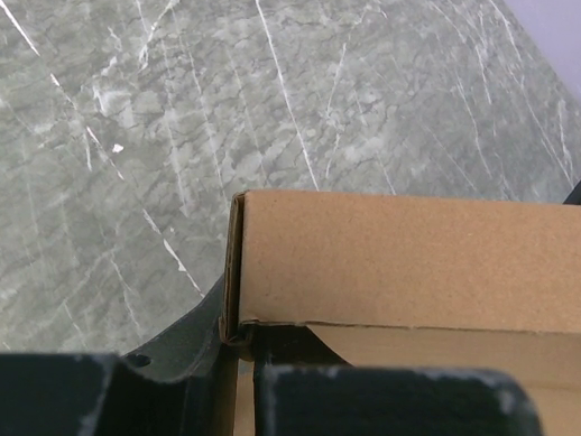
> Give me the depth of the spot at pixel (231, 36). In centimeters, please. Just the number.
34.9
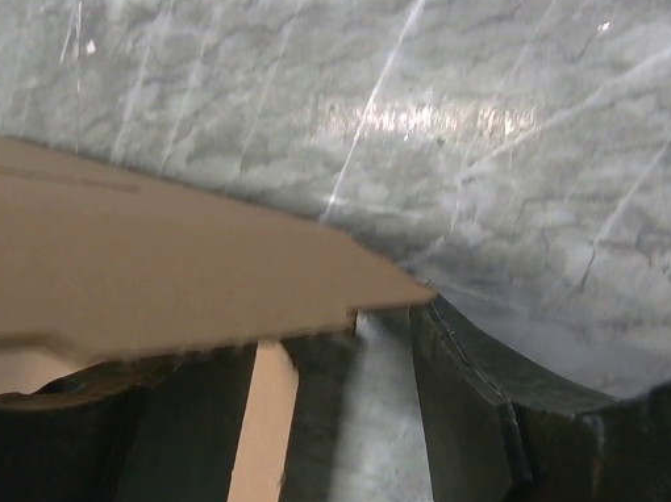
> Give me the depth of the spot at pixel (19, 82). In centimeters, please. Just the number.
25.4
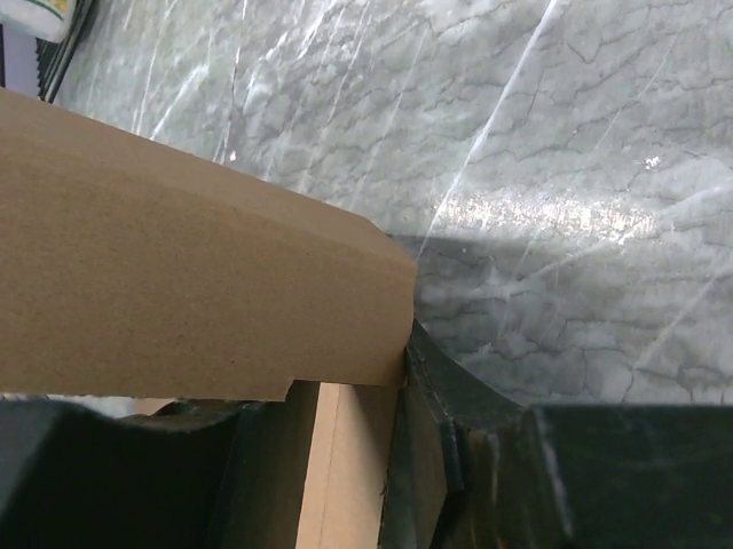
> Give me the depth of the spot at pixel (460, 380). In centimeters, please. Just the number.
9.1
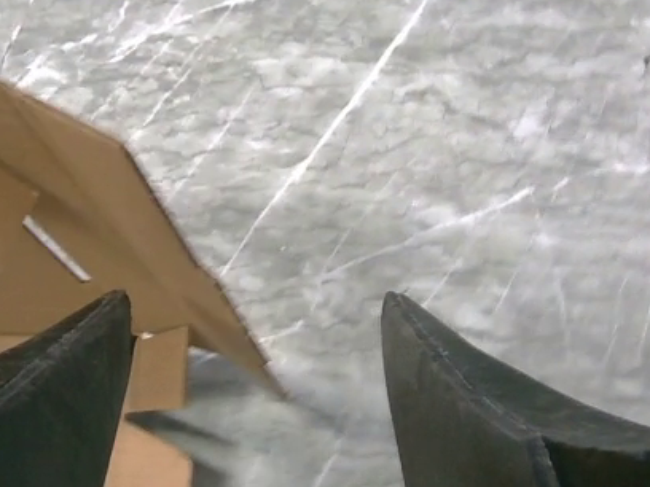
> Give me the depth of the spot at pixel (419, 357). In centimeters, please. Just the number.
11.5
